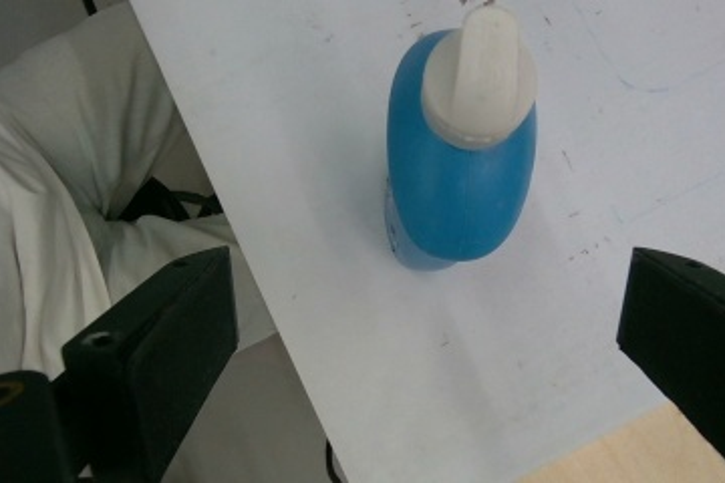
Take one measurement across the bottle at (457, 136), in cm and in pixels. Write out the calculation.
Actual span ≈ 4.9 cm
Opposite edges: (387, 135), (534, 139)
Apparent span = √((534 − 387)² + (139 − 135)²) = 147 px
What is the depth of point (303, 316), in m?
0.30
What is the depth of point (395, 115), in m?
0.15
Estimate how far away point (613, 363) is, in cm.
30.0
